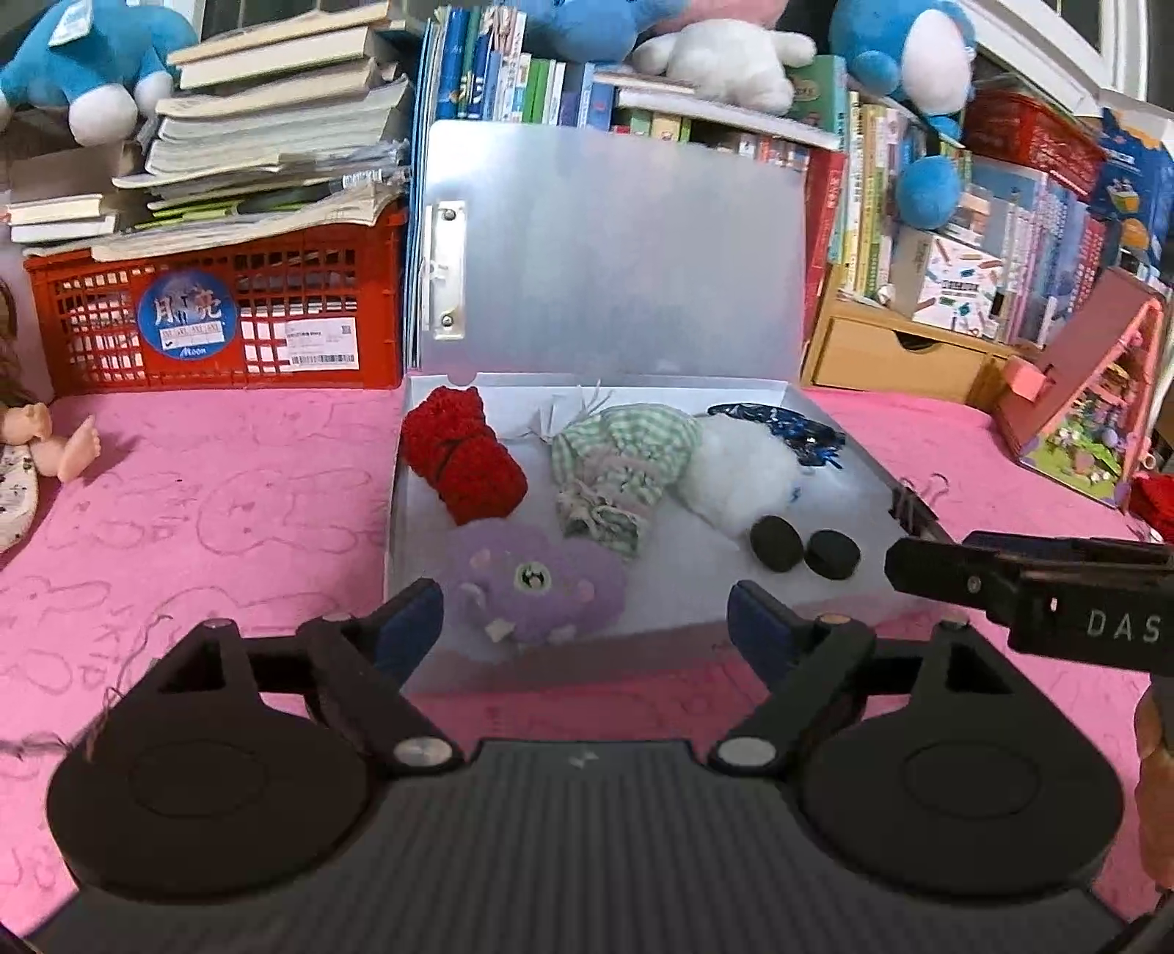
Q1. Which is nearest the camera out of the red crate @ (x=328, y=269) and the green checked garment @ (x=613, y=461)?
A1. green checked garment

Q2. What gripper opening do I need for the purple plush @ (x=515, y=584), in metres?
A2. 0.074

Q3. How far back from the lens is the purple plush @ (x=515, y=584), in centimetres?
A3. 21.1

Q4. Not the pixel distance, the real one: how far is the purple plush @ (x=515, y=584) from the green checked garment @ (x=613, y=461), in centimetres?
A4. 9.9

